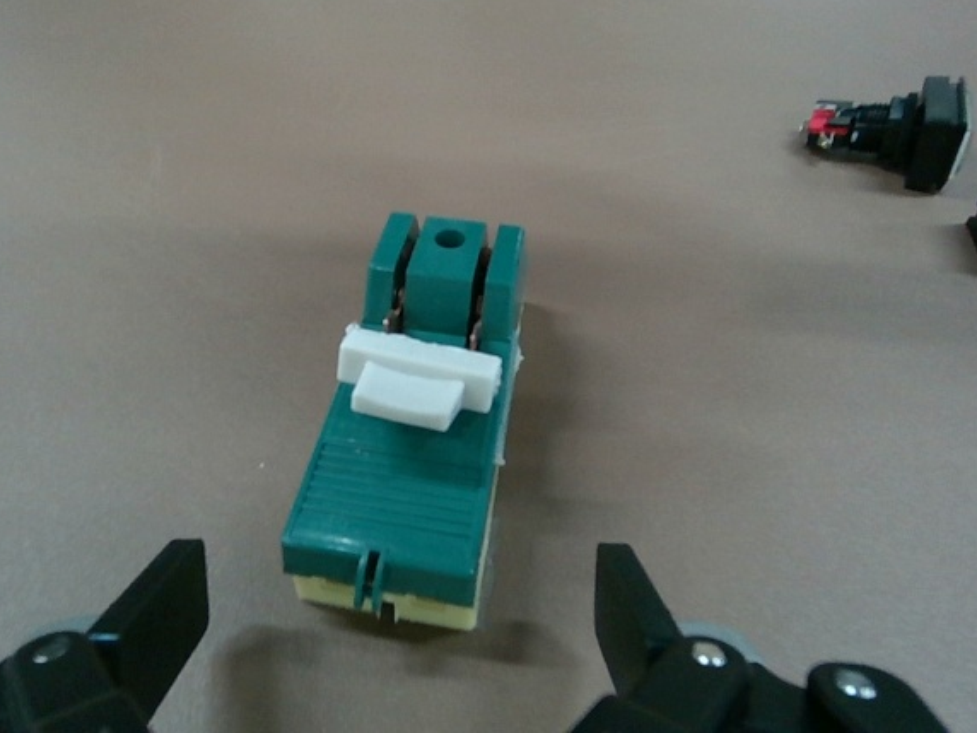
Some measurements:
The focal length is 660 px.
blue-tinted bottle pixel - Not in this picture.
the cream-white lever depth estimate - 15.2 centimeters.
